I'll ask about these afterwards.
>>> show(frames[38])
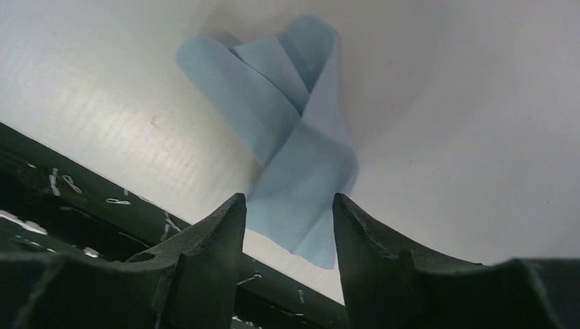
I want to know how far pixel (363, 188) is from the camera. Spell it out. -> seventeen centimetres
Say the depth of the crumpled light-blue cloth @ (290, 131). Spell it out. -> fifteen centimetres
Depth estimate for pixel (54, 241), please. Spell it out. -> fifteen centimetres
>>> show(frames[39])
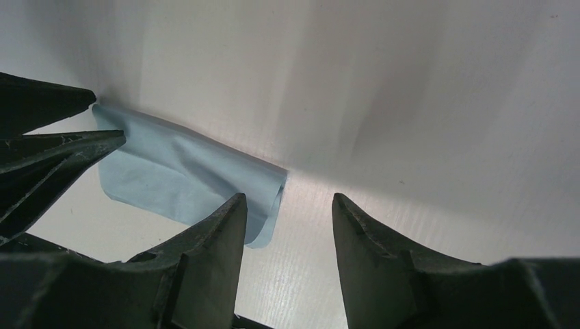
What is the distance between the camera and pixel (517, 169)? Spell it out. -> fourteen centimetres
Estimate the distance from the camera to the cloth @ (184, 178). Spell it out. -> twenty centimetres
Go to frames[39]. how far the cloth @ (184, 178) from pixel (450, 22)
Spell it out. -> seventeen centimetres
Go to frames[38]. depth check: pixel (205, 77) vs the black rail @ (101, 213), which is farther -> the black rail @ (101, 213)
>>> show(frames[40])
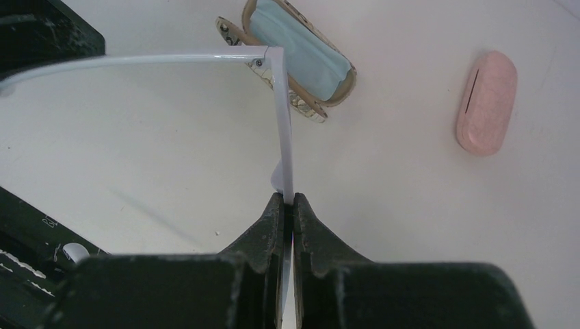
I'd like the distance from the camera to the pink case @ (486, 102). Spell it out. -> thirty-eight centimetres
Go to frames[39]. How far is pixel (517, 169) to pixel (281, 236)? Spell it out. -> fourteen centimetres
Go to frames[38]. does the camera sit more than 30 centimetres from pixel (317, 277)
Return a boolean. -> false
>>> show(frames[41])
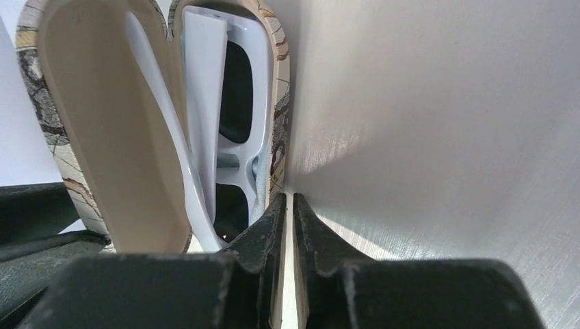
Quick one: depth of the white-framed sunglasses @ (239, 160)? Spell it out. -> fourteen centimetres
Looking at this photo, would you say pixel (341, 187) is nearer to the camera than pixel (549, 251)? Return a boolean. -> false
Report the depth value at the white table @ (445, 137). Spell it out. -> nine centimetres
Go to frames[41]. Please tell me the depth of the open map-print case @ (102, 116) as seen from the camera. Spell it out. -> eleven centimetres
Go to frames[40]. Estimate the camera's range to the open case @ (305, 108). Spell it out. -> thirty centimetres
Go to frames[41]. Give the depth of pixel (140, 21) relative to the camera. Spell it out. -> eleven centimetres
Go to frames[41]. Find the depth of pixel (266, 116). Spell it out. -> twelve centimetres
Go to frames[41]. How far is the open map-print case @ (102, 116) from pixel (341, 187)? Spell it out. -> ten centimetres
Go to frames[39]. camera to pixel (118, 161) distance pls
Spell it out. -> twenty-one centimetres
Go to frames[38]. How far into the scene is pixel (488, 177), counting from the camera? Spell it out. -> eighteen centimetres
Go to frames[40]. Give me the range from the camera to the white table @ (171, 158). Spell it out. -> thirty-one centimetres
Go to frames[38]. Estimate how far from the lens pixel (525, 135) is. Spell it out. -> seventeen centimetres
